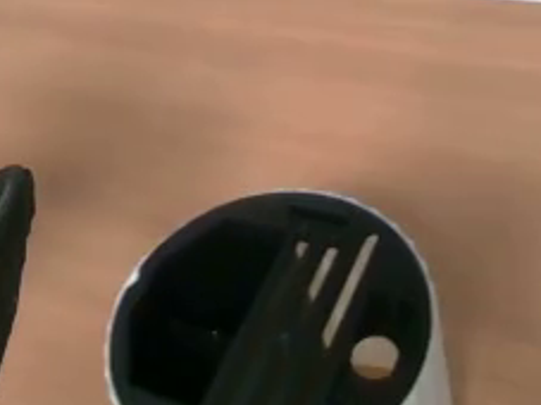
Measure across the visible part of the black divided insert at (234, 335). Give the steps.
Physical size: about 14.1 cm
Endpoints: (110, 335), (430, 335)
Apparent size = 430 - 110 = 320 px
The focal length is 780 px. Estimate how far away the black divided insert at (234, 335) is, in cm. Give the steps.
Distance from the camera = focal length * physical size / apparent size = 780 * 14.1 / 320 = 34.4 cm
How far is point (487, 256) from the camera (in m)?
0.582
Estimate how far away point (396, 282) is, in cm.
34.2
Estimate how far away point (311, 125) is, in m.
0.716
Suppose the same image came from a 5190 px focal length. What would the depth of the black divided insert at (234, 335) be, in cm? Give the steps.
Distance from the camera = focal length * physical size / apparent size = 5190 * 14.1 / 320 = 228.7 cm
